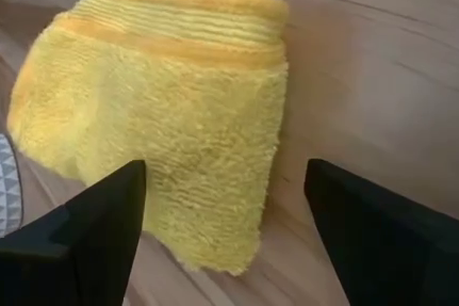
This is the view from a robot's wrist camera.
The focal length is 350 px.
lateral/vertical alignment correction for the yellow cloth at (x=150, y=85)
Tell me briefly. The move is 2.6 cm left and 2.4 cm up.
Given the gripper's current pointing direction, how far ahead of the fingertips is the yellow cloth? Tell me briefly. The yellow cloth: 2.0 cm.
